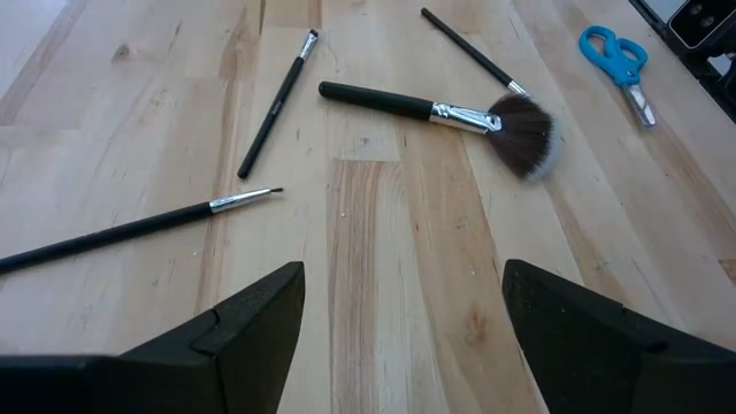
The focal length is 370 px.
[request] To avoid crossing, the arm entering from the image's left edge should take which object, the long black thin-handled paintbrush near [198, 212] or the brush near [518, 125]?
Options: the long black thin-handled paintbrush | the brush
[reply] the long black thin-handled paintbrush
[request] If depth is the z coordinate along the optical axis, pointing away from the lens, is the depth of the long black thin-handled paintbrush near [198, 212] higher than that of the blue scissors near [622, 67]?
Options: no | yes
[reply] no
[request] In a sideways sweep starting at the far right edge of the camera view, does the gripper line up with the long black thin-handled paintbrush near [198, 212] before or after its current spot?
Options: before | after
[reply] after
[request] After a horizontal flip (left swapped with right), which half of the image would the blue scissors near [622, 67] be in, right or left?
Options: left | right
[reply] left
